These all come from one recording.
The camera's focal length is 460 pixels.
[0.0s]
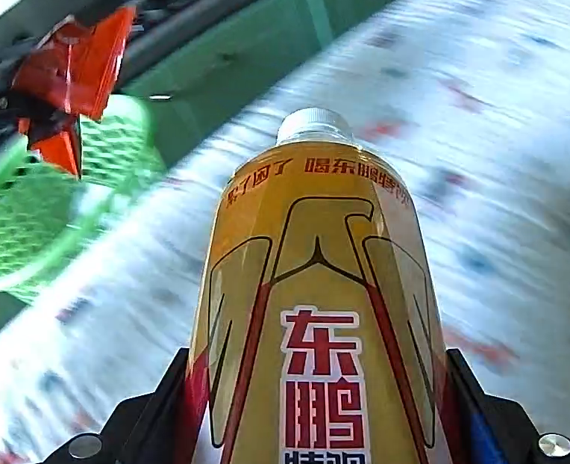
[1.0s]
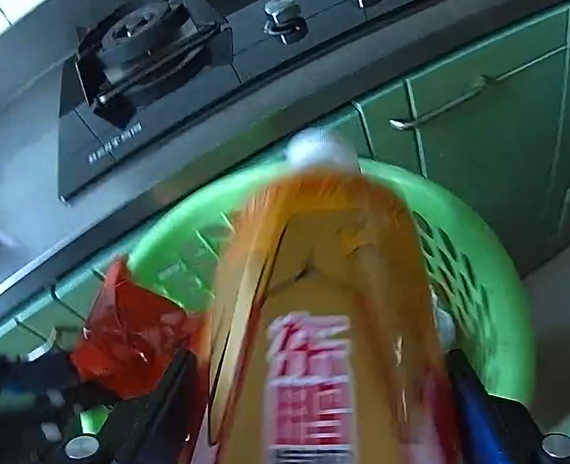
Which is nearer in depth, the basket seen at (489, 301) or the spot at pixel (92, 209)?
basket seen at (489, 301)
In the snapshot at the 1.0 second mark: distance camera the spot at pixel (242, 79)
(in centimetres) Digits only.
46.8
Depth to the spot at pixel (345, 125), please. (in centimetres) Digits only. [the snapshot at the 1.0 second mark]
46.3
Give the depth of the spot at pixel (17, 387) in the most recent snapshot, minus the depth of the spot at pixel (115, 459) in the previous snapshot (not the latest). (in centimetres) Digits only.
12.5
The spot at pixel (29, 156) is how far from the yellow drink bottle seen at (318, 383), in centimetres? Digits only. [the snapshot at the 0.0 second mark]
57.8
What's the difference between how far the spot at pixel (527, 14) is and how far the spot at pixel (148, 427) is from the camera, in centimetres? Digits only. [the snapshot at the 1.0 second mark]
35.5
